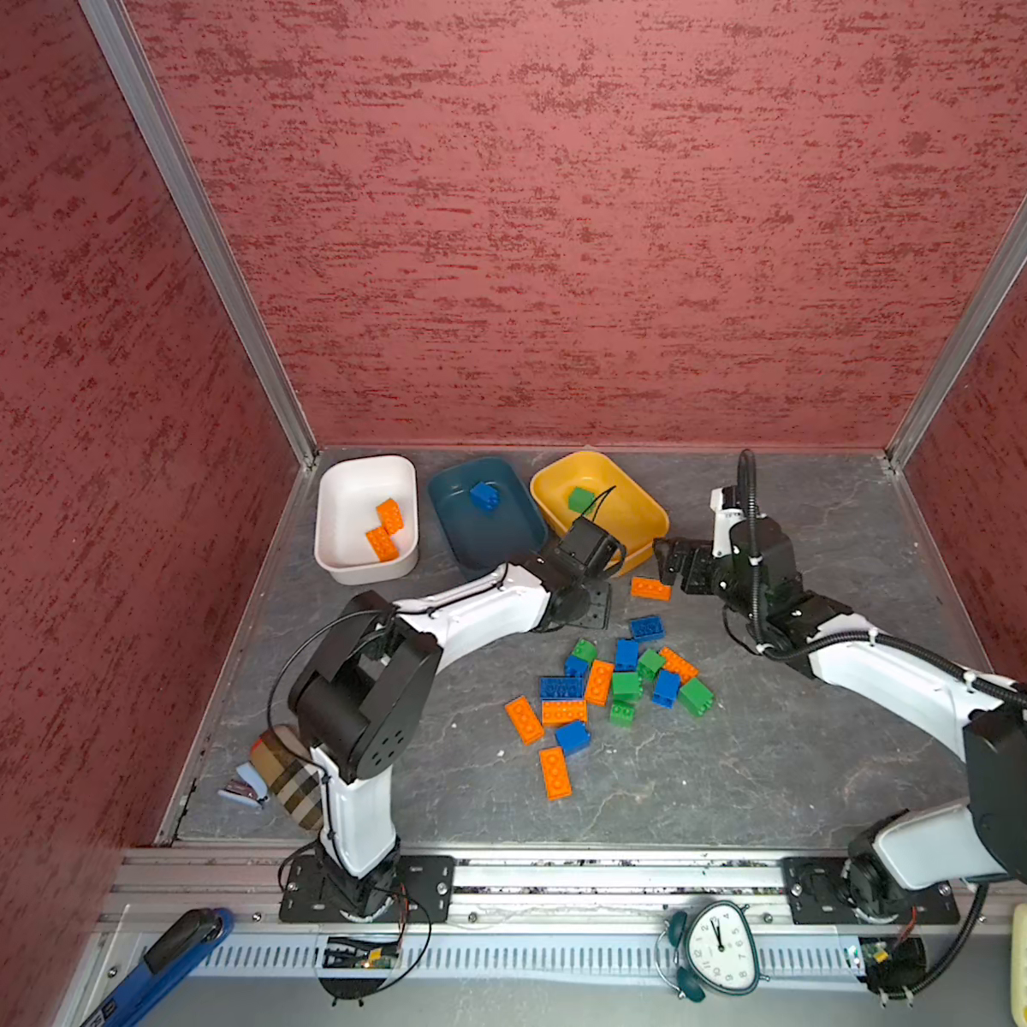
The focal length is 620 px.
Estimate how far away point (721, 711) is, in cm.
90.8
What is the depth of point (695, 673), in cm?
93.4
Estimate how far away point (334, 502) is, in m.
1.133
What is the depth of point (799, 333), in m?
1.055
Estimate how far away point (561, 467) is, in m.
1.133
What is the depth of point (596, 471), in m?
1.156
